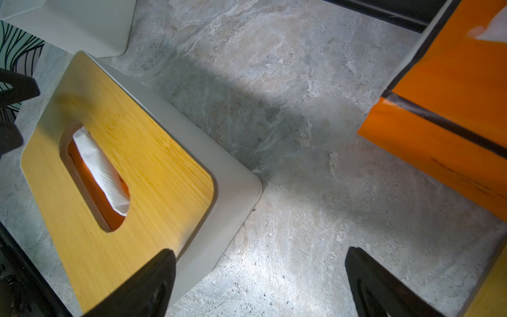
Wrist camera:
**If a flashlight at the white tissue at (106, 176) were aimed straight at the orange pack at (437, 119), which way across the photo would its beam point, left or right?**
right

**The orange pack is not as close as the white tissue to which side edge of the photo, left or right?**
left

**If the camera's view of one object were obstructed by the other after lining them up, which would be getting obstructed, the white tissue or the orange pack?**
the white tissue

